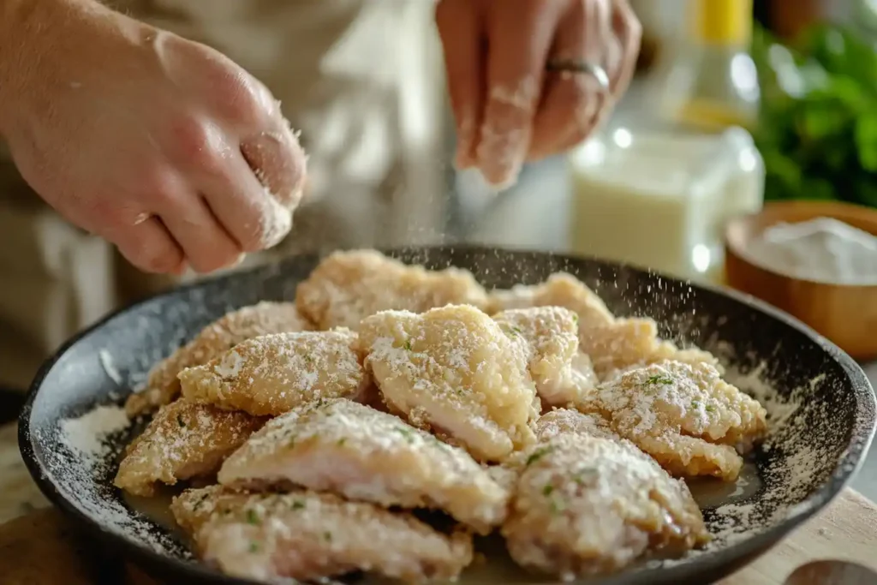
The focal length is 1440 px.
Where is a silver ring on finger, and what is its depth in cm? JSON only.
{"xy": [580, 69], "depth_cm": 54.0}
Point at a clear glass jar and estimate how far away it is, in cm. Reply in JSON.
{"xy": [663, 197], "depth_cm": 63.2}
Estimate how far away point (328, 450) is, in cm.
37.3
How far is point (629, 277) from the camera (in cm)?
51.8
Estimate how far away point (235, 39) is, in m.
0.588
